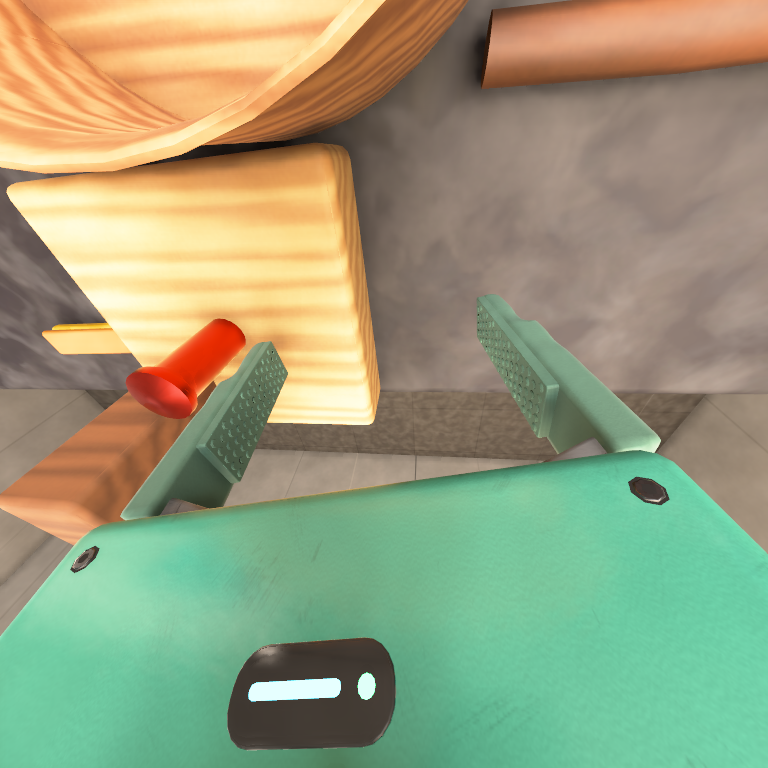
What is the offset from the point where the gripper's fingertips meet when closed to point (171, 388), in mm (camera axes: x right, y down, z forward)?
(-85, 25, -27)

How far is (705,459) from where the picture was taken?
1.178 m

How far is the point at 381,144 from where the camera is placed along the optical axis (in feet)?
0.445

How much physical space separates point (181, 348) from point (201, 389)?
0.022m

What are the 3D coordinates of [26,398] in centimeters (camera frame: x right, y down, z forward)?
(-182.8, 7.4, 141.0)

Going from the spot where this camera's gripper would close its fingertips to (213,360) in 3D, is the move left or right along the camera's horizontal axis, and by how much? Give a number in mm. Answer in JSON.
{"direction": "left", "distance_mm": 81}

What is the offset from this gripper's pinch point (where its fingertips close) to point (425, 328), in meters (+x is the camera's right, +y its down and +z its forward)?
(0.035, -0.016, 0.052)

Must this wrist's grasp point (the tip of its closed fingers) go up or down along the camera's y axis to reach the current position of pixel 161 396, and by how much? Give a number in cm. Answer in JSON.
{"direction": "down", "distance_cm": 2.9}

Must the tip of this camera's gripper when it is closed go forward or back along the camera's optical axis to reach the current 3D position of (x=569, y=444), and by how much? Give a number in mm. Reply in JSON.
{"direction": "back", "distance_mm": 68}

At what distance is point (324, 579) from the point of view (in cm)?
3.9

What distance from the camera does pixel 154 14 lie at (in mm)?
114

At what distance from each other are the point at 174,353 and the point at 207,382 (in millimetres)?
19

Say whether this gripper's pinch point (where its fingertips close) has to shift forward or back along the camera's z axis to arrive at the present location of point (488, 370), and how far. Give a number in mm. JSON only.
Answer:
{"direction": "forward", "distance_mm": 68}

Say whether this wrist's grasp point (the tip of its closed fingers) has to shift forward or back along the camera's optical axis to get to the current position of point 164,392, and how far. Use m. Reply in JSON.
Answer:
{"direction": "back", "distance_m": 0.027}

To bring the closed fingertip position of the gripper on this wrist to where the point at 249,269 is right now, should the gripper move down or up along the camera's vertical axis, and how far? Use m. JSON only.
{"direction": "up", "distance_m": 0.033}

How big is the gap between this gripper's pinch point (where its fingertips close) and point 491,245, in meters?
0.088

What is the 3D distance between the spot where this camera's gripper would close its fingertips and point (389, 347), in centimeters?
6.6

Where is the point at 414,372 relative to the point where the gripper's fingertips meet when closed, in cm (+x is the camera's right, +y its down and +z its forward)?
(3.0, 1.4, 7.8)

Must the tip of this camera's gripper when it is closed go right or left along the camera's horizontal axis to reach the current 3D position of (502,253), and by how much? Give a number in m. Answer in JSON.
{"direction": "right", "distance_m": 0.074}

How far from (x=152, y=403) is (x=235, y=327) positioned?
5.8cm
